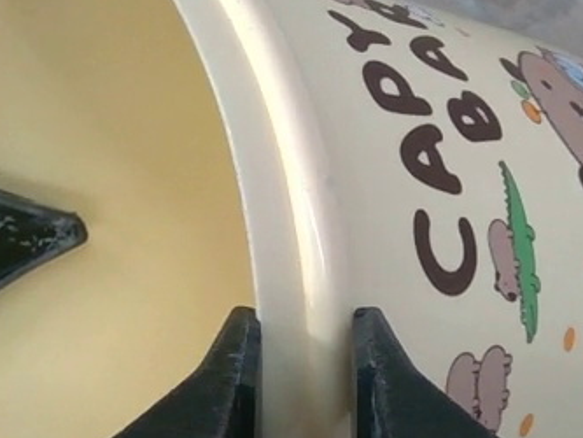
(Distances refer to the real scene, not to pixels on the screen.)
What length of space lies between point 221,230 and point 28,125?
0.085m

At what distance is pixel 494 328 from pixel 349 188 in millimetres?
58

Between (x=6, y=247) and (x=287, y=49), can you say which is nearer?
(x=287, y=49)

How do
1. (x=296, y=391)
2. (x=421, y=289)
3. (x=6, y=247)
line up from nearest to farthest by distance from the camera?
1. (x=296, y=391)
2. (x=421, y=289)
3. (x=6, y=247)

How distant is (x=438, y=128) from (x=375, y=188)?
35mm

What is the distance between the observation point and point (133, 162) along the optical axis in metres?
0.302

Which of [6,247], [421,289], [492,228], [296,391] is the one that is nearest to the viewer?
[296,391]

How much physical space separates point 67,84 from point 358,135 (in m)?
0.159

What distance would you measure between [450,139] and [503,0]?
0.289 metres

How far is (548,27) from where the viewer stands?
0.438 m

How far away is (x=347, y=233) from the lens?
5.80 inches

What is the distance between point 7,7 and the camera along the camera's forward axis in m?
0.263

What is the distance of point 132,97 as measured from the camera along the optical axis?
0.285 meters

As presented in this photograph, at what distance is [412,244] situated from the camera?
6.48 inches

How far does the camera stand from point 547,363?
0.201 meters

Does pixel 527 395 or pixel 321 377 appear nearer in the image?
pixel 321 377

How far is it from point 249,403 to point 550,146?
0.155 meters

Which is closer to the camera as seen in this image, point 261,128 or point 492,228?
point 261,128

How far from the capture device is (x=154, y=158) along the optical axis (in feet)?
0.980

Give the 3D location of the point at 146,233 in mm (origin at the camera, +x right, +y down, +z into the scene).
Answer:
(-59, 6, 311)

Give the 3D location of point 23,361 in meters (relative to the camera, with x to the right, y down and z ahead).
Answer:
(-0.110, 0.059, 0.316)

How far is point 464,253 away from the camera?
179mm

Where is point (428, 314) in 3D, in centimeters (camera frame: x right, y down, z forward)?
(3.0, 2.1, 16.4)
